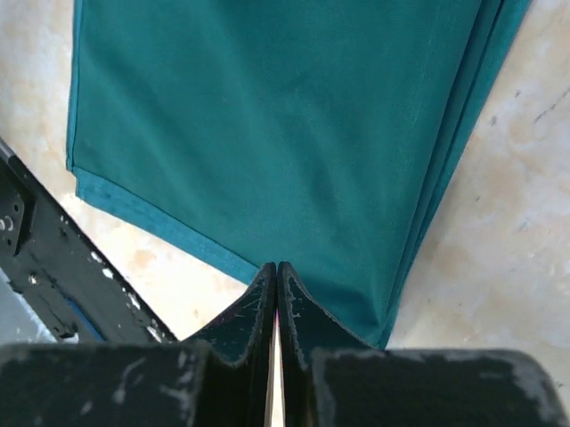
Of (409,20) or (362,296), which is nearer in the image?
(409,20)

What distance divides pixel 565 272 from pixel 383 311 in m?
0.07

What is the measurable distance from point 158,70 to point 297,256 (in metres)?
0.14

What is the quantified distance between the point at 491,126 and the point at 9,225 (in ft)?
1.23

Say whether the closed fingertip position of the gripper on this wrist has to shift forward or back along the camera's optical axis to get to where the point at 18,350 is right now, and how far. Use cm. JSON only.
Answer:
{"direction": "back", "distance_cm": 11.6}

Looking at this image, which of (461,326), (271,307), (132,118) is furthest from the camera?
(132,118)

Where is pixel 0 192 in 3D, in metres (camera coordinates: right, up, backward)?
(-0.249, 0.018, -0.335)

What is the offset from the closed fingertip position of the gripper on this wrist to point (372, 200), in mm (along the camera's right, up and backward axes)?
(43, 27, -26)

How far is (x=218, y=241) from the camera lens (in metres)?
0.23

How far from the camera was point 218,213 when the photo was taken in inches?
8.78

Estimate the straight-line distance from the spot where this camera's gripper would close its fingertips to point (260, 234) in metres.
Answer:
0.06

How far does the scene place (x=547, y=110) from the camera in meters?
0.14

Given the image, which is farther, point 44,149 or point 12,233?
point 12,233

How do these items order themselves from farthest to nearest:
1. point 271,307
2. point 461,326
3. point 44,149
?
point 44,149, point 461,326, point 271,307

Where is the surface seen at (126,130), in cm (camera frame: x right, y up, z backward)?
(-10.3, 5.4, -25.0)

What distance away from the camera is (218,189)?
0.22 meters

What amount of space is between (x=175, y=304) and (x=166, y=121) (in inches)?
4.79

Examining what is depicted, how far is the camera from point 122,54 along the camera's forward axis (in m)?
0.24

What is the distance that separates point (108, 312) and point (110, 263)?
0.139 ft

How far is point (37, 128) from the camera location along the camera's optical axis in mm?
306

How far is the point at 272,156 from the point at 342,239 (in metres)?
0.06

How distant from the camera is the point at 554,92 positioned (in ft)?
0.44

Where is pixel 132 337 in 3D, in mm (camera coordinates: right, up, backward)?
(-117, -95, -293)

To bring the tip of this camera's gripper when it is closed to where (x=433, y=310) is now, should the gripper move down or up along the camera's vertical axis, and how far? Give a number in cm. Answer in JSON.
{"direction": "down", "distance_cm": 2.2}

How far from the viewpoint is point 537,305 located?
0.15 m

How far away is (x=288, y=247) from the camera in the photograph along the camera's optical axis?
0.20 m

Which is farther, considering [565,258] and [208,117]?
[208,117]
